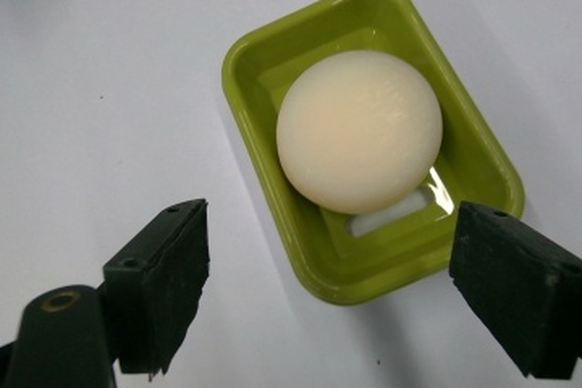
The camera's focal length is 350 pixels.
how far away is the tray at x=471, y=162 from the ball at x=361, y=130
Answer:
5.3 cm.
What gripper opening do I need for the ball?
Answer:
6.6 cm.
